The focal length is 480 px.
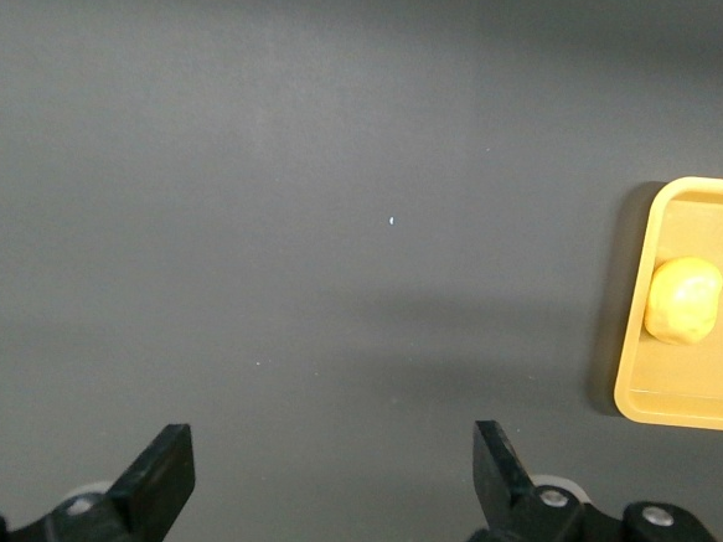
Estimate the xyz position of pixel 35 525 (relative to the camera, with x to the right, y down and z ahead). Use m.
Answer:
(-0.074, 0.057, 0.108)

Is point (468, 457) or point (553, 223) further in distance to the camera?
point (468, 457)

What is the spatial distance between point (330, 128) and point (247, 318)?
0.226m

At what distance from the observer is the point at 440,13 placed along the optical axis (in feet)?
1.556

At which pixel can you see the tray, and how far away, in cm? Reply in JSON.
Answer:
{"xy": [708, 402], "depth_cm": 53.3}

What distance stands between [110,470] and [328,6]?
58.2 cm

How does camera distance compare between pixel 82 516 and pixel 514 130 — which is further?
pixel 514 130

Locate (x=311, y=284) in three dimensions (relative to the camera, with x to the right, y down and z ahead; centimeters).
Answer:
(-5.4, 1.5, 52.9)

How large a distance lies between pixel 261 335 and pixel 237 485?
19.4 cm

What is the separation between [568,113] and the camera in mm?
488

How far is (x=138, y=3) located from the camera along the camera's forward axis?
48.0cm

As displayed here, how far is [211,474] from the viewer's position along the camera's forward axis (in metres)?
0.577

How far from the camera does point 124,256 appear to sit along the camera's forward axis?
1.735ft

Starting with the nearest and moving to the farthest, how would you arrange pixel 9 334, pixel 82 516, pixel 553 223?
pixel 82 516 < pixel 553 223 < pixel 9 334

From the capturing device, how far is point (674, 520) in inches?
3.72

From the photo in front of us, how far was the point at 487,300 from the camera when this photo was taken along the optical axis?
526mm

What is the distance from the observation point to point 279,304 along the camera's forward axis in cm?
53.4

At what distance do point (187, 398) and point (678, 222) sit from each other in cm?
57.6
